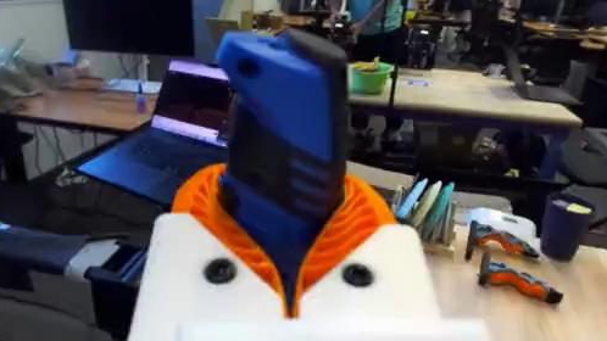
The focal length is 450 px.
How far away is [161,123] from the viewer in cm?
118.3

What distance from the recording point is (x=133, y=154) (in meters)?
1.07

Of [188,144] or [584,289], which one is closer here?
[584,289]

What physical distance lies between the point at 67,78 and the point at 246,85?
2092 millimetres

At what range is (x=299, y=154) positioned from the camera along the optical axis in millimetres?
167

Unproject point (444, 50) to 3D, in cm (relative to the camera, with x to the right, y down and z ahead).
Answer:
(153.3, -131.6, 490.4)

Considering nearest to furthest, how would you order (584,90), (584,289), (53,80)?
(584,289) → (53,80) → (584,90)

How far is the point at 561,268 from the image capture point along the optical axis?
798 millimetres

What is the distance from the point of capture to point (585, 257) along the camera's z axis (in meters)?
0.84

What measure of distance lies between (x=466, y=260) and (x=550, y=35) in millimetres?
4954

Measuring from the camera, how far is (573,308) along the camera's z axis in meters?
0.70

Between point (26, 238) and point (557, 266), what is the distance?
81.2cm

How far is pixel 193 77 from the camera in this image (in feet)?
3.77

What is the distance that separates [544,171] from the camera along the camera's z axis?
2128 millimetres

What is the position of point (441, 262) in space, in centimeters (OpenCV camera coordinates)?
(23.7, 15.8, 78.7)

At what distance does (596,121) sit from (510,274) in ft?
14.20

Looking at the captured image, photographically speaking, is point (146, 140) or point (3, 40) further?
point (3, 40)
